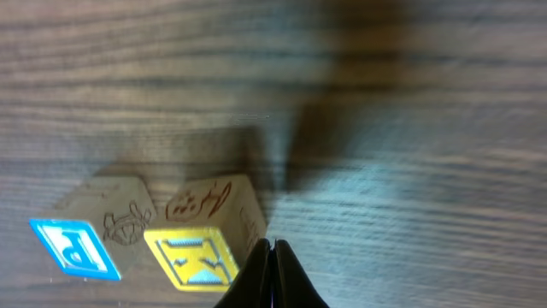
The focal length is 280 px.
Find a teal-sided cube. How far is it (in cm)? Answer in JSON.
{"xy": [90, 232], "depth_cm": 9.8}
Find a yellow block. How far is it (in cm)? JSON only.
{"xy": [191, 249], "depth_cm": 9.0}
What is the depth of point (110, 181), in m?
0.121
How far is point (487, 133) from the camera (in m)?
0.082
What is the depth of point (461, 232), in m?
0.100
